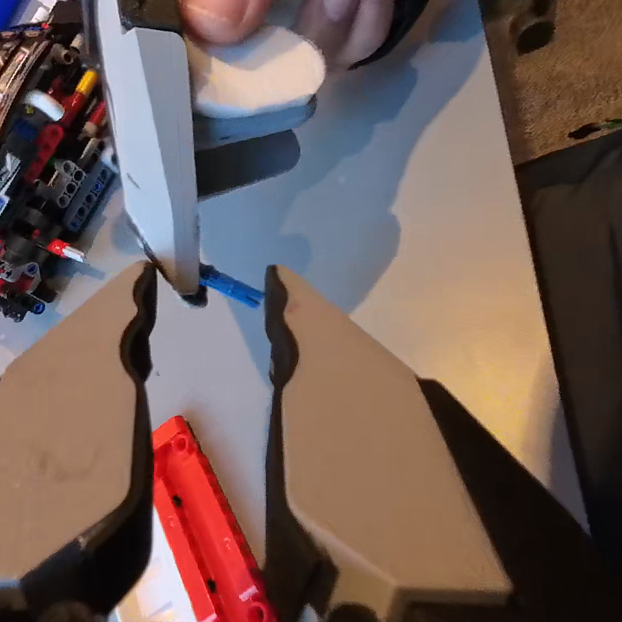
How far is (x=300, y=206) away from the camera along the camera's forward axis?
237 millimetres

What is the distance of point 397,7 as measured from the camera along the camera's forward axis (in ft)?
0.665

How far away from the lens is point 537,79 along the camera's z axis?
1022 mm

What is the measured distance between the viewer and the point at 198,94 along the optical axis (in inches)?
5.49

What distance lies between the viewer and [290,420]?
8.6 centimetres

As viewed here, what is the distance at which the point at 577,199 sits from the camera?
280 millimetres

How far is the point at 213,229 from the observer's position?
9.86 inches

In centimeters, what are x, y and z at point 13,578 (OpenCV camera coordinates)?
(-3.5, 3.1, 5.8)

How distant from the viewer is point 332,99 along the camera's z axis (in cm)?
25.4

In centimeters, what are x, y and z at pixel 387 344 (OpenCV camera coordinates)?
(2.4, 1.1, 19.9)

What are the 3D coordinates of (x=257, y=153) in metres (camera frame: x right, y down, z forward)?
(-0.019, -0.052, 0.182)

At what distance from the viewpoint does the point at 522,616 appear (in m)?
0.065
